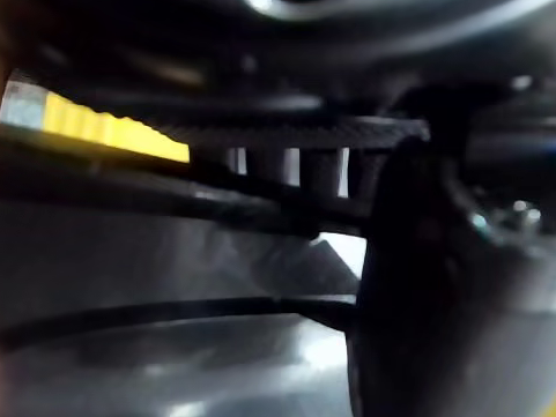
**Question:** pixel x=82, y=88 or pixel x=204, y=334 nearer to camera
Reply in plain English.
**Answer:** Between pixel x=204, y=334 and pixel x=82, y=88, the nearer to the camera turns out to be pixel x=82, y=88.

**Question:** Estimate how far from the lens pixel x=71, y=268 is. Give it in centimeters. Reply in plain English.
**Answer:** Seen from the camera, pixel x=71, y=268 lies at a depth of 10.2 centimeters.

**Question:** How far off is pixel x=524, y=201 from whoever took this picture? Give it in centimeters. Reply in plain English.
**Answer:** The distance between the lens and pixel x=524, y=201 is 4.7 centimeters.

**Question:** depth of pixel x=127, y=258
Give it in centimeters. Reply in plain English.
**Answer:** From the viewpoint of this photo, pixel x=127, y=258 is 10.3 centimeters away.

**Question:** What's the 3D distance pixel x=71, y=268 to pixel x=204, y=334? Give it in centimeters. Reply in plain English.
**Answer:** The Euclidean distance from pixel x=71, y=268 to pixel x=204, y=334 measures 4.5 centimeters.

